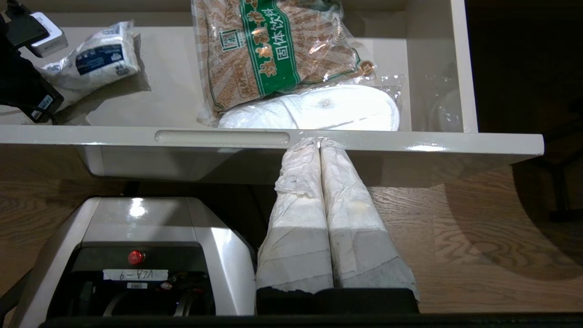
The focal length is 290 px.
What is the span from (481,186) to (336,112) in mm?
578

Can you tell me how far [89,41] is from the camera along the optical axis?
417mm

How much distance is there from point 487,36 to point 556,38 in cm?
20.0

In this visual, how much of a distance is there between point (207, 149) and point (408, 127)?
270 mm

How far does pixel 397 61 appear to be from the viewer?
0.419 meters

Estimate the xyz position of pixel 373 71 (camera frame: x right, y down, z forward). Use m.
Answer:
(0.104, -0.130, 0.406)

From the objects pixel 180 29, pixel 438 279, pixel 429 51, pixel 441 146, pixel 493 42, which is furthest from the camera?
pixel 493 42

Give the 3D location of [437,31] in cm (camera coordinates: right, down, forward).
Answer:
(14.9, -14.4, 31.5)

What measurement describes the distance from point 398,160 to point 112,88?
0.426 metres

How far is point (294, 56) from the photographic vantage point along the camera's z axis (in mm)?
391

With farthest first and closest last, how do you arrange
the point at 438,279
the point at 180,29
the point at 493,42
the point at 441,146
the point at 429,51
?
the point at 493,42 > the point at 438,279 > the point at 180,29 > the point at 429,51 > the point at 441,146

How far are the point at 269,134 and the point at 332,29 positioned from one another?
207 millimetres

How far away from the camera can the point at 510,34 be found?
91.2 cm

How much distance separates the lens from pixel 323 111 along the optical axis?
37.6 cm

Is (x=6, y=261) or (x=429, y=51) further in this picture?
(x=6, y=261)

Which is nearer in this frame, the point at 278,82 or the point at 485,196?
the point at 278,82

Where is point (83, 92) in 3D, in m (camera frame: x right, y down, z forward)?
(-0.316, -0.108, 0.426)

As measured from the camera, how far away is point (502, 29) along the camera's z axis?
3.007ft

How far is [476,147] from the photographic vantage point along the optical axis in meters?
0.248

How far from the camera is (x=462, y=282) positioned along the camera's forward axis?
2.309 ft

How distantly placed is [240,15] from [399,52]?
0.739 ft

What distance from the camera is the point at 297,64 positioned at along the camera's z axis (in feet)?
1.292

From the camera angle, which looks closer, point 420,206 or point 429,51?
point 429,51
